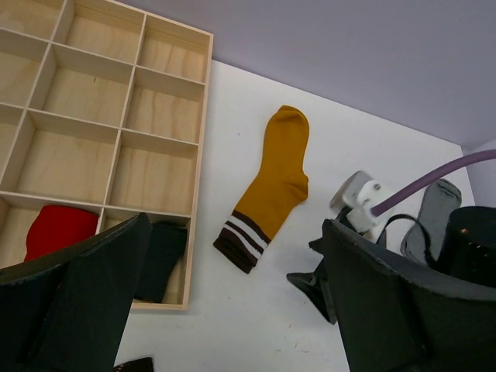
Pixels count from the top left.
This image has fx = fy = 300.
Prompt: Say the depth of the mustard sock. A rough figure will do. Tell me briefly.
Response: Maybe 51 cm.

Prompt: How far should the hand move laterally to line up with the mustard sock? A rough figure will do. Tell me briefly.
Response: Looks like 5 cm right.

